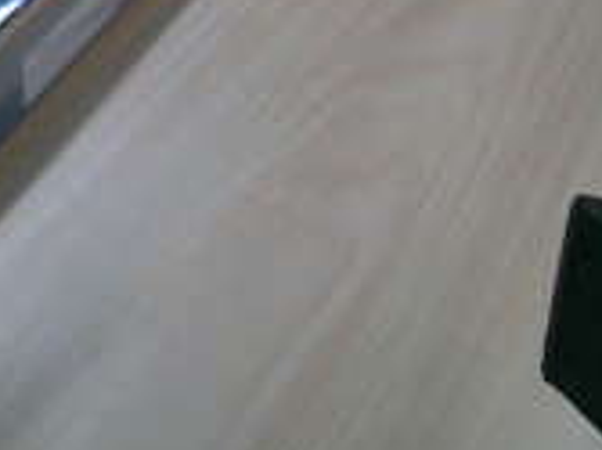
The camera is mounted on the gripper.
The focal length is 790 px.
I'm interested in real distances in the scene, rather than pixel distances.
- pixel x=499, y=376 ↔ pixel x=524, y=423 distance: 1.1 centimeters
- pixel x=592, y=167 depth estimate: 22.4 centimeters
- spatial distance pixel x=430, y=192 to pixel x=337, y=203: 2.5 centimeters
